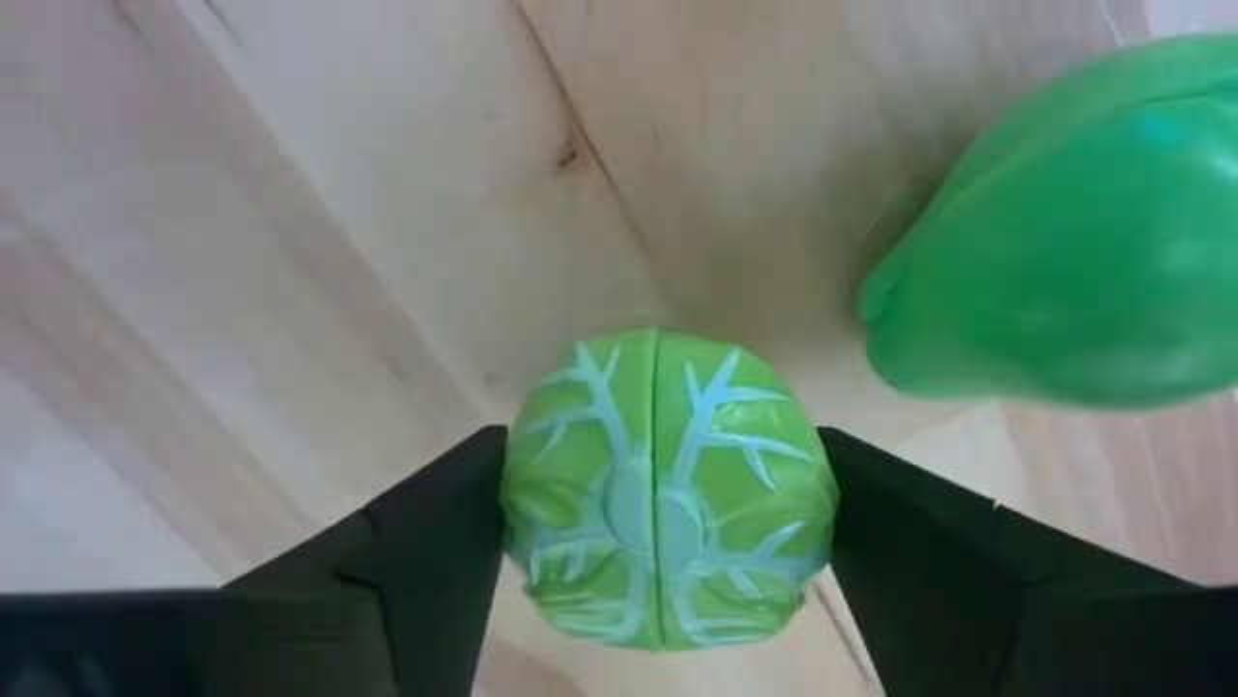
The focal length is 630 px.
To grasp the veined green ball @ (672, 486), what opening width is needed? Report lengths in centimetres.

5

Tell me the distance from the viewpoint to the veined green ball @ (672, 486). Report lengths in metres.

0.08

